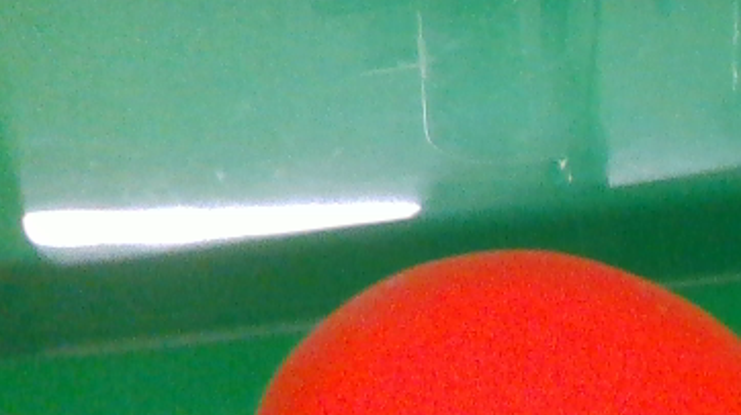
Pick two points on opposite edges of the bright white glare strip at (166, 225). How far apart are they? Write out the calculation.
Real size ~ 11.2 cm
Opposite edges: (23, 230), (404, 219)
Size in pixels = sqrt((404 - 23)**2 + (230 - 219)**2) = 381 px
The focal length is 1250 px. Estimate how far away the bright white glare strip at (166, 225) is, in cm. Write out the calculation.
Distance from the camera = focal length * real size / size in pixels = 1250 * 11.2 / 381 = 36.7 cm
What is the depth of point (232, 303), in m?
0.386
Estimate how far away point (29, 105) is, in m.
0.362
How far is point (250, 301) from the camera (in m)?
0.387
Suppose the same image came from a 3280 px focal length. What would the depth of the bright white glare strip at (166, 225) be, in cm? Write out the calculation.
Distance from the camera = focal length * real size / size in pixels = 3280 * 11.2 / 381 = 96.4 cm
